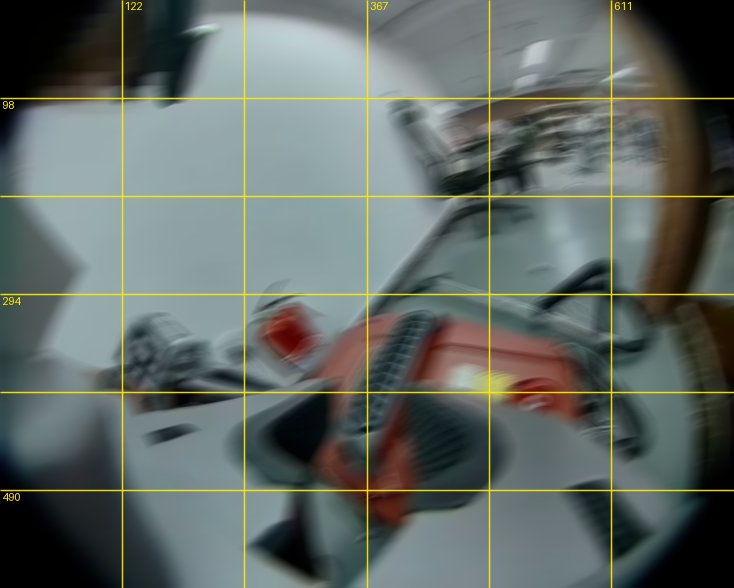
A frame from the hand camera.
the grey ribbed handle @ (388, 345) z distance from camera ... 5.2in.
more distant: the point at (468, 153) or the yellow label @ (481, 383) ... The point at (468, 153).
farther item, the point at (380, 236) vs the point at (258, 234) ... The point at (380, 236).
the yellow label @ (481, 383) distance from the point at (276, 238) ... 25.9in.
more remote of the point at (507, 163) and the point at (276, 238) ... The point at (507, 163).
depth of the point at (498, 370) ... 4.4in.
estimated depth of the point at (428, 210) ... 49.6in.
